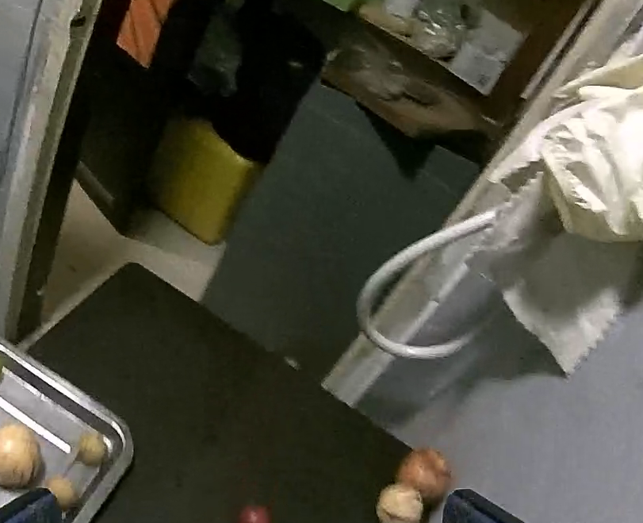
what is distance of the spot at pixel (524, 371) to the camera
Answer in centimetres.
Answer:
69.0cm
Which of the spot at pixel (532, 497) or the spot at pixel (416, 249) is the shorter distance from the camera?
Answer:
the spot at pixel (532, 497)
Straight-line distance, the spot at pixel (524, 371) to the spot at pixel (211, 228) in centimetres?
Answer:
148.4cm
Which of the spot at pixel (504, 33) or the spot at pixel (576, 330) is the shorter distance from the camera?
Answer:
the spot at pixel (576, 330)
Estimate the camera's range to the spot at pixel (211, 228). Answer in centimetres.
Answer:
201.4cm
distance camera the spot at pixel (368, 122)
Answer in centimetres.
Answer:
121.6cm
